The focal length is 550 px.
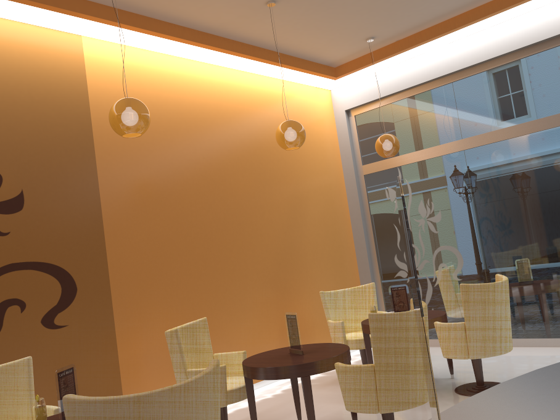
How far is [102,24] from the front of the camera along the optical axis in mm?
5161

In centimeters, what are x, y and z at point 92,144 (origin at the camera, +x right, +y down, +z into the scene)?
(-179, -63, 522)

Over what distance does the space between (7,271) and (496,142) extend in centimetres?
555

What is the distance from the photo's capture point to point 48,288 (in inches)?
184

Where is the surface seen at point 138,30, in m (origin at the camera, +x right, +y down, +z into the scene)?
(-1.38, -1.76, 5.35)

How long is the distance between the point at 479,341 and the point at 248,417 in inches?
88.7

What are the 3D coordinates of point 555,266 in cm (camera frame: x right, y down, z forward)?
(318, 66, 632)

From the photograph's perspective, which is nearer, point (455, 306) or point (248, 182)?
point (248, 182)

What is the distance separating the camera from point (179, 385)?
92.1 inches

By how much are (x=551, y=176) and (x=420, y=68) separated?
2.18 meters

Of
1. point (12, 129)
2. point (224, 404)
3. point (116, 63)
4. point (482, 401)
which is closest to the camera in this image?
point (482, 401)

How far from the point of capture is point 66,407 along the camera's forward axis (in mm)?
2266

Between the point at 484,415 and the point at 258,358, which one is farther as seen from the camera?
the point at 258,358

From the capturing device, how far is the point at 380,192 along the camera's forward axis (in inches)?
310

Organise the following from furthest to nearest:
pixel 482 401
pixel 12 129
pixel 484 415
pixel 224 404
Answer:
pixel 12 129, pixel 224 404, pixel 482 401, pixel 484 415

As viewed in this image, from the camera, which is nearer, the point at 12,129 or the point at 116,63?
the point at 12,129

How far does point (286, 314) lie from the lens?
4.51 meters

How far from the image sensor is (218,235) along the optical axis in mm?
6177

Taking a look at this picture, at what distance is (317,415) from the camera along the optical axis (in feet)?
16.4

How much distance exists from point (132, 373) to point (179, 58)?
343 centimetres

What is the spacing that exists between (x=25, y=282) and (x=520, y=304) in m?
5.45

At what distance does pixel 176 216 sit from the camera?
19.0 feet

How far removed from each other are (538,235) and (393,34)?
117 inches
